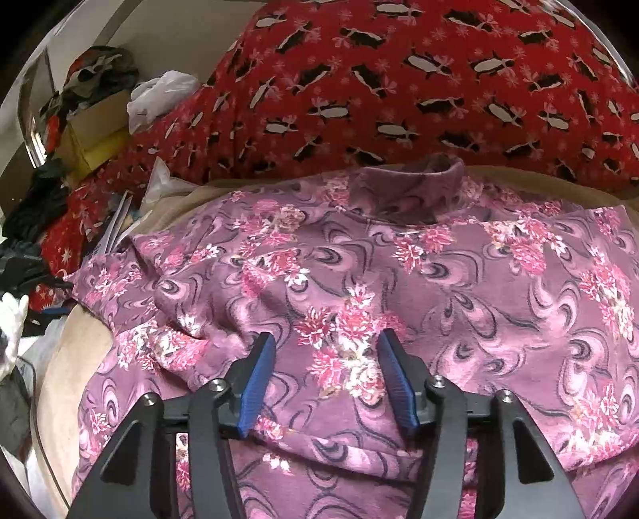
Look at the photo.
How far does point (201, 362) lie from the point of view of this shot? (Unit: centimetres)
11 cm
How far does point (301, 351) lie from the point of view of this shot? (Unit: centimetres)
11 cm
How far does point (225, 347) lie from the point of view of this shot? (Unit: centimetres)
12 cm
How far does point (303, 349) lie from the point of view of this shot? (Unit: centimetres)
11 cm
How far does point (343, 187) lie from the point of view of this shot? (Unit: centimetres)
20 cm
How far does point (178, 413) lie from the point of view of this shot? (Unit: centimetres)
6 cm
